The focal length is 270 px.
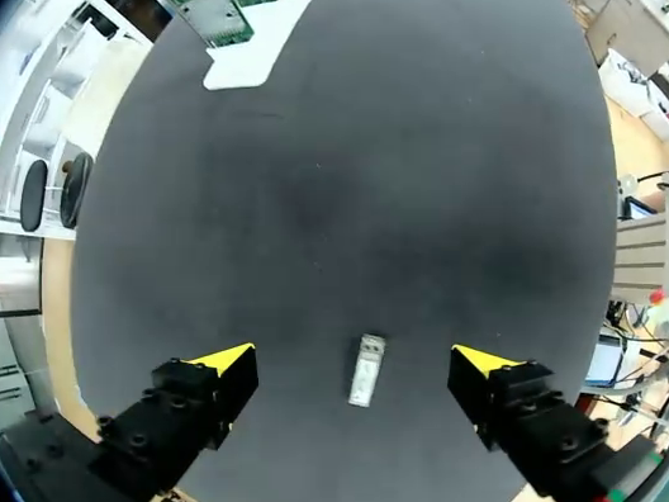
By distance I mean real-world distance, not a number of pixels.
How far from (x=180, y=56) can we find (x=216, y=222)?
284mm

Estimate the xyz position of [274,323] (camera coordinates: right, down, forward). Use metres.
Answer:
(-0.047, 0.057, 0.199)

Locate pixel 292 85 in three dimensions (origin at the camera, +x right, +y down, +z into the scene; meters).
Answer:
(-0.043, -0.156, 0.216)

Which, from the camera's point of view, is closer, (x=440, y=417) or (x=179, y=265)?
(x=440, y=417)

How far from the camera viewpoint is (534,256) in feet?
0.55

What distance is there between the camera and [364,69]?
8.06 inches

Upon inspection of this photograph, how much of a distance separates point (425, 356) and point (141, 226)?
0.996ft

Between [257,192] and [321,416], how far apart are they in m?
0.19

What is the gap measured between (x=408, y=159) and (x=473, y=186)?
0.06 m

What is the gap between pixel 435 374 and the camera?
0.17 metres

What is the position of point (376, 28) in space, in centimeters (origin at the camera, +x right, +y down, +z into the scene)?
(4.0, -23.6, 20.7)

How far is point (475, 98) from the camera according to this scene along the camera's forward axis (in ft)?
0.60

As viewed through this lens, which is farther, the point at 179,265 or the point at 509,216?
the point at 179,265

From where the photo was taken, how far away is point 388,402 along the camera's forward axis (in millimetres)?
178

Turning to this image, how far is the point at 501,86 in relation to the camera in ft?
0.59

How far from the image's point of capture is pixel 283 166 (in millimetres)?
209

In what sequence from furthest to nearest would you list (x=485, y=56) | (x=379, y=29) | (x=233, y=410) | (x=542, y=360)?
(x=379, y=29)
(x=485, y=56)
(x=542, y=360)
(x=233, y=410)

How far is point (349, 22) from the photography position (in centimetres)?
21.4

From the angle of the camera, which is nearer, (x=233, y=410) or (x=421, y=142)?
(x=233, y=410)

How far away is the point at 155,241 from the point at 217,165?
0.336 feet

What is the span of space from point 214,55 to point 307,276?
25.9 centimetres

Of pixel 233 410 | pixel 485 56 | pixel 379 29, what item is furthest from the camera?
pixel 379 29

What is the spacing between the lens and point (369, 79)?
20.3 centimetres
